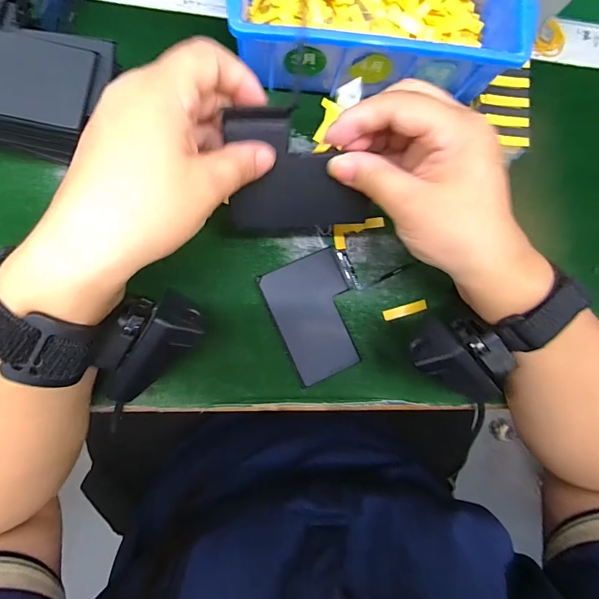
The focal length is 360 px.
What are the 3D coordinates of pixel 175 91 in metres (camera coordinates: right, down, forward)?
(-0.051, -0.085, 0.146)

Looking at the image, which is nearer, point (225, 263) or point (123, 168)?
point (123, 168)

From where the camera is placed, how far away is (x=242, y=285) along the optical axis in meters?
0.259

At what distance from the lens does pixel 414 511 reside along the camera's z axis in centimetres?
29.0

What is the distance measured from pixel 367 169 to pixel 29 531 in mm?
294

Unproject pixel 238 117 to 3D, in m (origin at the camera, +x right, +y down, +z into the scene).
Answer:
(-0.032, -0.094, 0.184)

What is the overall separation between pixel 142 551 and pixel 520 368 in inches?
13.91

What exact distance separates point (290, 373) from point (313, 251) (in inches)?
3.62

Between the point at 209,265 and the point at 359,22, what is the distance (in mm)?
205

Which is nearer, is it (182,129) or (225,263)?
(182,129)

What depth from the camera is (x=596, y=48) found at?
0.316 m

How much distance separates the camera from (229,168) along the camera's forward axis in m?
0.170

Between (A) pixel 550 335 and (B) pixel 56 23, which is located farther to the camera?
(B) pixel 56 23

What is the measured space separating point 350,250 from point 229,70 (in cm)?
14.5

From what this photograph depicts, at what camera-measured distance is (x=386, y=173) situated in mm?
191

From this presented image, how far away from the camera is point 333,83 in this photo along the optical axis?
0.261 m

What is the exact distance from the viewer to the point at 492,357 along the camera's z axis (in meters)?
0.206

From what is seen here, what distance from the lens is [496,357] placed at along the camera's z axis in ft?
0.674

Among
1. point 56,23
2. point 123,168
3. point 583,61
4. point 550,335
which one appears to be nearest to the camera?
point 123,168

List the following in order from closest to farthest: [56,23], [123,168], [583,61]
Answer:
[123,168] < [56,23] < [583,61]

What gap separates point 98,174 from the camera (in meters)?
0.144

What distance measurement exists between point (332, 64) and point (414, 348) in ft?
0.652

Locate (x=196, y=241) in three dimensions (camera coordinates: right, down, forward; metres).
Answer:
(-0.071, -0.040, 0.249)
